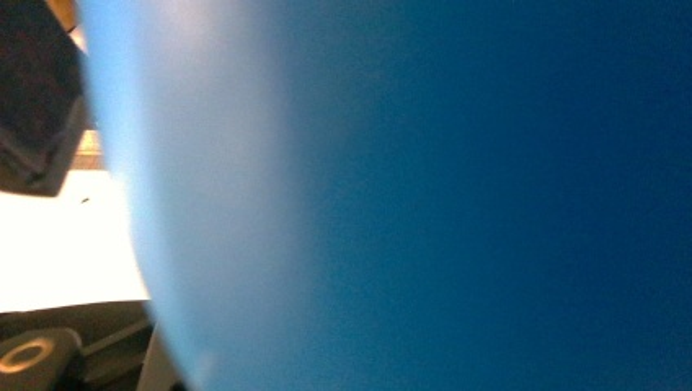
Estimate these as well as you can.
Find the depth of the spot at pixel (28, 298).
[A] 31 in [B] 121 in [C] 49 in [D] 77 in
A
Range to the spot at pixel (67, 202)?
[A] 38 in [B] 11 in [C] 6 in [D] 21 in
A
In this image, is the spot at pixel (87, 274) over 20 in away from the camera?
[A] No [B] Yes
B
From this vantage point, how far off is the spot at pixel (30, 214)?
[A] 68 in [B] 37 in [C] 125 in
B
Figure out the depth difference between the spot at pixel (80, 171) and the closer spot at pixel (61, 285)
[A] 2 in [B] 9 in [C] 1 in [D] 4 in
B
